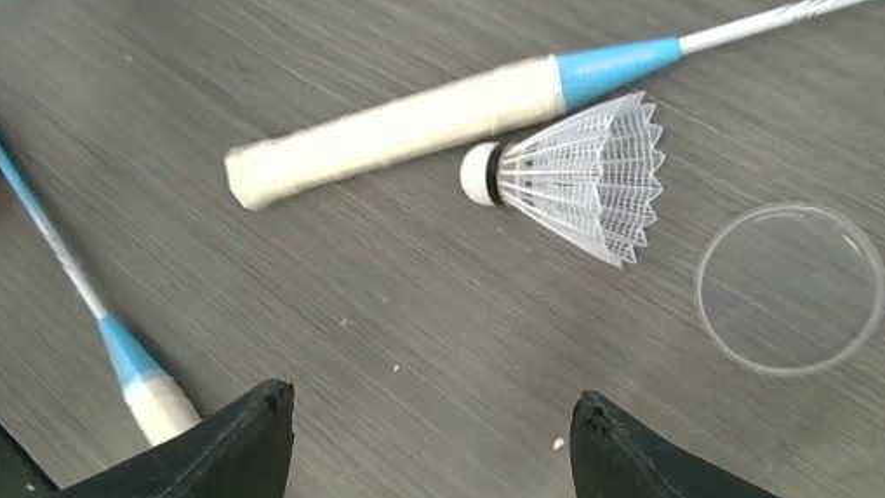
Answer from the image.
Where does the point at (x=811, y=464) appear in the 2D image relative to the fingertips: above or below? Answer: The point at (x=811, y=464) appears below the fingertips in the 2D image.
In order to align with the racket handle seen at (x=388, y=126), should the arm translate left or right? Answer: Confirmed: left.
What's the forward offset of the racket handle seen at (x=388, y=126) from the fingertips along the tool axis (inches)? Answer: 6.8 in more.
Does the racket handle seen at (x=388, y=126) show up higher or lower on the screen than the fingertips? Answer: The racket handle seen at (x=388, y=126) is higher in the picture.
